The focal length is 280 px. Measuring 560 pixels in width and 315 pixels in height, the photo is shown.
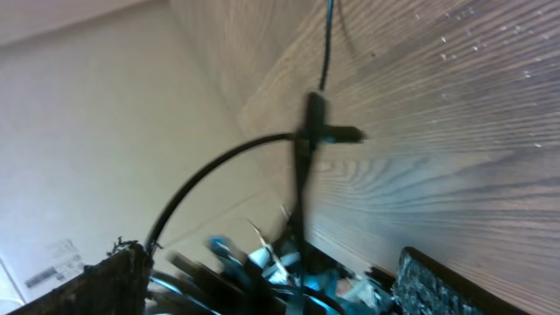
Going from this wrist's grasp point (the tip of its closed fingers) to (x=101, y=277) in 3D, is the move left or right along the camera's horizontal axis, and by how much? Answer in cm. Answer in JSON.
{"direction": "left", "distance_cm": 4.3}

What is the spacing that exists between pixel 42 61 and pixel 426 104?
36.37 inches

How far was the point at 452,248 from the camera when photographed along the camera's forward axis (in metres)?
0.271

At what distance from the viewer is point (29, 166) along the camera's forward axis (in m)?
0.731

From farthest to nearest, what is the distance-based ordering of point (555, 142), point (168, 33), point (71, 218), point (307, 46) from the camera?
1. point (168, 33)
2. point (71, 218)
3. point (307, 46)
4. point (555, 142)

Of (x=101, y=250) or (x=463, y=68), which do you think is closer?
(x=463, y=68)

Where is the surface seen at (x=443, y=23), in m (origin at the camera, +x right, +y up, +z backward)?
(0.099, 0.080, -0.169)

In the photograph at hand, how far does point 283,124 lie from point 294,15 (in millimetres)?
222

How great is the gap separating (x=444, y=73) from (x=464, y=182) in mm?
88

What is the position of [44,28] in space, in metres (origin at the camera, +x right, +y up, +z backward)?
(-0.590, 0.322, -0.712)

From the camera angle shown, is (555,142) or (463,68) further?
(463,68)

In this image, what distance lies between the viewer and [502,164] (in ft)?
0.598

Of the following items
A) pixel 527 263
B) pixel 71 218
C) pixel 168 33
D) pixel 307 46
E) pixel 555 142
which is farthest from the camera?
pixel 168 33

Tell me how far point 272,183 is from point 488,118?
0.689 m

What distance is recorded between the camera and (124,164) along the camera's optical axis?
0.782 m

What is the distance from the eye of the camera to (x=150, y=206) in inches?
31.16

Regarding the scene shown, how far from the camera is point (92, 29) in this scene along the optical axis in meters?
0.771

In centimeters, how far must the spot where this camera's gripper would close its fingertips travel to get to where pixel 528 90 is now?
15.9

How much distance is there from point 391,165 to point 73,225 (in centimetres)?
81.7

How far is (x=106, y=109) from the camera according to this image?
0.776 meters

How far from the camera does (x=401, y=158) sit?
0.883ft

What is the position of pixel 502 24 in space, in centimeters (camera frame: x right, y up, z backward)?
(11.5, 6.7, -14.4)

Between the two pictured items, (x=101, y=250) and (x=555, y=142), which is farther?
(x=101, y=250)

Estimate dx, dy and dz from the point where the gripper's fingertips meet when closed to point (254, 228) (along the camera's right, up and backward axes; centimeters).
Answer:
(-7.0, -18.5, -76.2)

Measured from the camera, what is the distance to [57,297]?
0.060m

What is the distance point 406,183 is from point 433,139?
7.2 centimetres

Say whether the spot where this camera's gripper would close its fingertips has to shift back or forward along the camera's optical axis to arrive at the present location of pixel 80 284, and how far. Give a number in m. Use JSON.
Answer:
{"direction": "back", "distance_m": 0.030}
